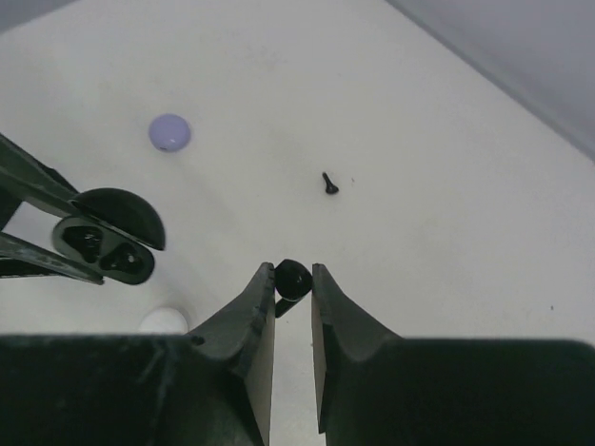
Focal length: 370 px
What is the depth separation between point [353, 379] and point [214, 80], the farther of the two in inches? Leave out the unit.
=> 18.4
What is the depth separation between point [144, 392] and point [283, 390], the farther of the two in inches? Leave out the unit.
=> 13.3
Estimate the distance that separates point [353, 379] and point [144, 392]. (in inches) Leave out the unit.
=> 1.1
